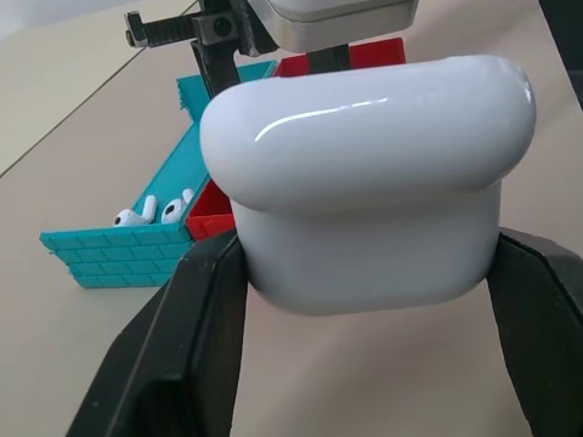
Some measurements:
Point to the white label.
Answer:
I can't tell, because I don't see any white label.
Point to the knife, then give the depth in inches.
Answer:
The camera can't see the knife from here.
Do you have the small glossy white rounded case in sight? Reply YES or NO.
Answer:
YES
